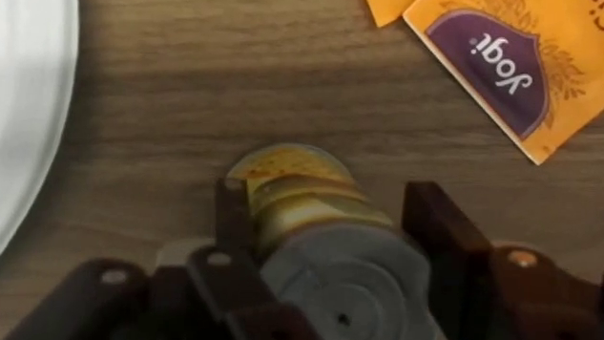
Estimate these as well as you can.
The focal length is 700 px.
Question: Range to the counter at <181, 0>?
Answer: 18.9 cm or so.

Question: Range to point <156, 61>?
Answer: 19.3 cm or so.

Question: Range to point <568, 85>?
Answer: 21.7 cm or so.

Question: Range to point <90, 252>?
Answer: 20.9 cm or so.

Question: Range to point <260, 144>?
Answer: 20.7 cm or so.

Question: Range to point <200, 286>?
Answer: 11.8 cm or so.

